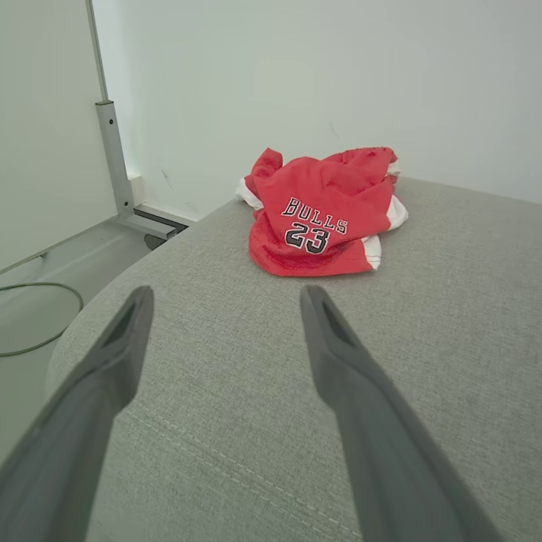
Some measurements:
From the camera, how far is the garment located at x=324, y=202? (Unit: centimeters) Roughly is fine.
35 centimeters.
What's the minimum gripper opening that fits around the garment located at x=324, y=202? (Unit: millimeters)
157 millimeters.
